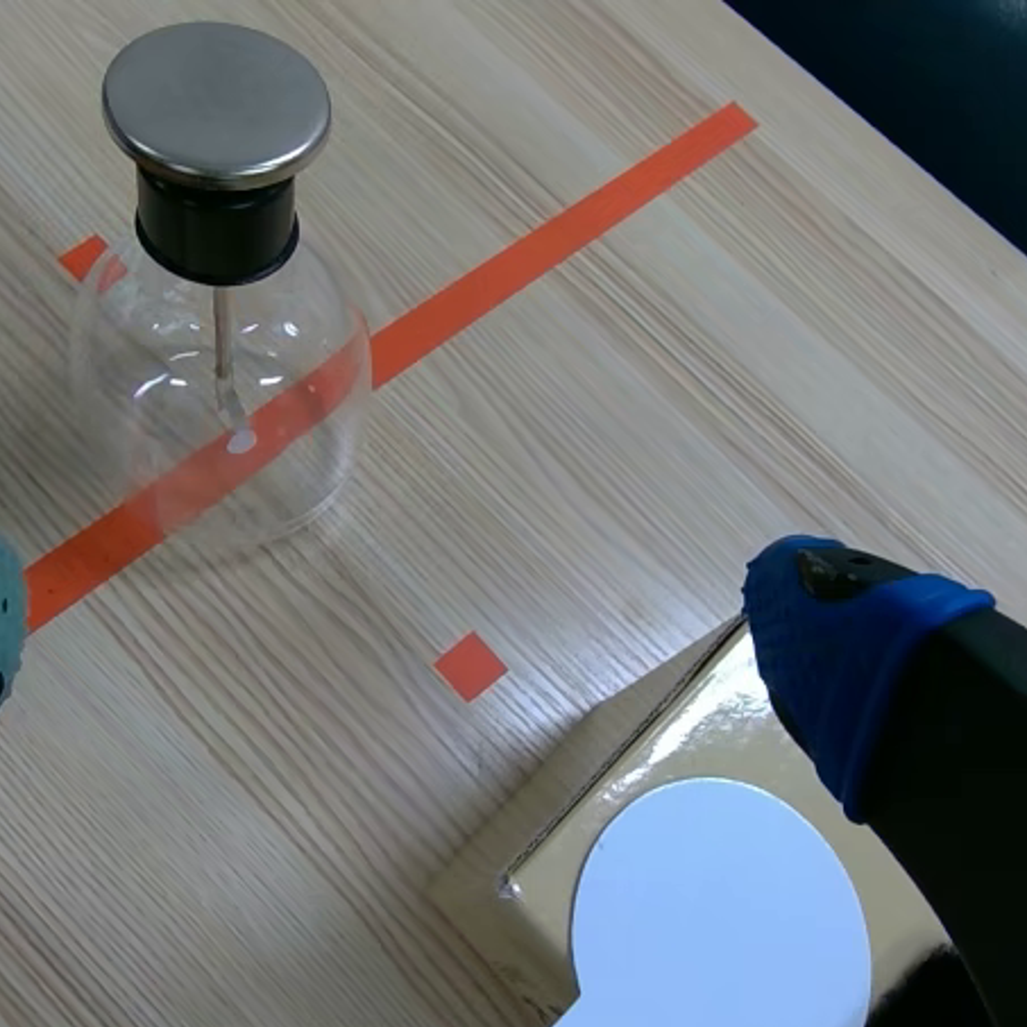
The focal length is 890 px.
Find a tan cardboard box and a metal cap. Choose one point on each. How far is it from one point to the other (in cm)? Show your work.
Tan cardboard box: pixel (697, 719), depth ≈ 21.3 cm
Metal cap: pixel (214, 103), depth ≈ 19.3 cm
Offset in the image plane ≈ 17.7 cm
Depth offset = 21.3 - 19.3 = 2.0 cm
Total distance = √(offset in the image plane² + depth offset²) = √(17.7² + 2.0²) = 17.8 cm
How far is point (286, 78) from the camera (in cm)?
20.0
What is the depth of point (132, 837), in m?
0.271
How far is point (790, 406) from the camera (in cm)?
39.3
